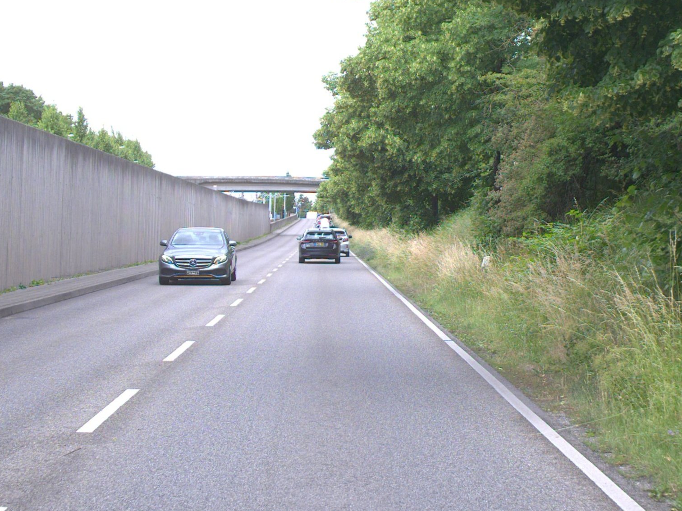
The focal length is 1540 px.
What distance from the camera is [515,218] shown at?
3053cm

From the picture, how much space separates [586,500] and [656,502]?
40cm

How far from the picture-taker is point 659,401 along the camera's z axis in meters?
11.3

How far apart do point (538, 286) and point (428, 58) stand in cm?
1277

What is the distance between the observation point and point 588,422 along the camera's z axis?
39.6ft

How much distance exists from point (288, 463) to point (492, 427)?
2365mm

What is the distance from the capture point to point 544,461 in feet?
33.4

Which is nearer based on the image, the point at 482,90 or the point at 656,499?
the point at 656,499

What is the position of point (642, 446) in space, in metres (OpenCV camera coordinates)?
(2.05, 1.29, 10.49)

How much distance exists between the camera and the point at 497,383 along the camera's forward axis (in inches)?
593

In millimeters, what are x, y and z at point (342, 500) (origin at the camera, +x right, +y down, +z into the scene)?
(8, 1369, 8681)

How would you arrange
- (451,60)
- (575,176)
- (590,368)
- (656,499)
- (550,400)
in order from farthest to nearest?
1. (451,60)
2. (575,176)
3. (590,368)
4. (550,400)
5. (656,499)

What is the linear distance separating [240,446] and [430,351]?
27.9 ft

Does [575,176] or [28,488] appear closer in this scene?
[28,488]

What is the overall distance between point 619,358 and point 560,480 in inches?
131

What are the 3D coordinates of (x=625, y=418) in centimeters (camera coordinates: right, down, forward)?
(212, 121, 1152)

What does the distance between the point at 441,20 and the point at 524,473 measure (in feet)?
87.0

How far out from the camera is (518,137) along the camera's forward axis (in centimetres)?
3233

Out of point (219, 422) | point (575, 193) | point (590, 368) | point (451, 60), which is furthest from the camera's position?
point (451, 60)

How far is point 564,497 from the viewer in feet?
29.1

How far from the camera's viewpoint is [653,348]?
41.4 ft

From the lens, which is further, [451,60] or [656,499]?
[451,60]

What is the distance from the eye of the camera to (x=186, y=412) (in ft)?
41.4
